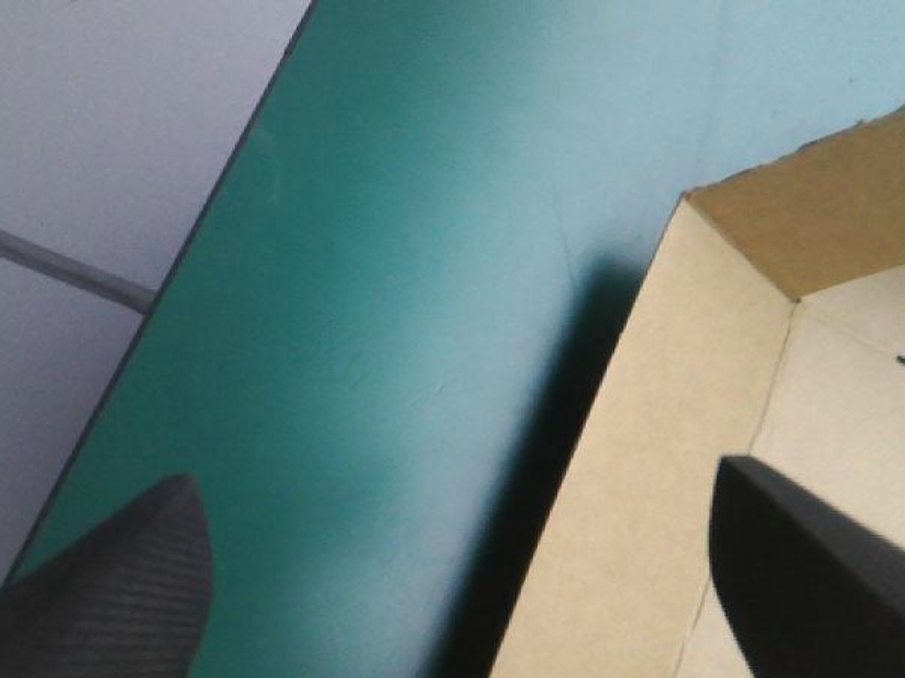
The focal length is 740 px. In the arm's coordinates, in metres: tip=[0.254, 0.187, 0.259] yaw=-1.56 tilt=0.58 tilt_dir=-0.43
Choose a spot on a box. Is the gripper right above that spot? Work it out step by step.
Box: pixel (789, 290)
Going straight down, the gripper lands at: (329, 473)
Error right in the picture ≈ 0.230 m
Error up in the picture ≈ 0.083 m
Picture right, in the arm's axes = (cos(yaw), sin(yaw)) = (cos(-1.56), sin(-1.56)) = (0.011, -1.000)
Picture up, in the arm's axes = (-sin(yaw), cos(yaw)) = (1.000, 0.011)
Move = error right × picture right + error up × picture up = 0.230 × (0.011, -1.000) + 0.083 × (1.000, 0.011) = (0.086, -0.229) m
Goal = tip + move = (0.254, 0.187) + (0.086, -0.229) = (0.340, -0.042) m
Distance to move = √(0.086² + (-0.229)²) = 0.245 m
Lined up (within 0.02 m)? 0.245 ≥ 0.02, so no
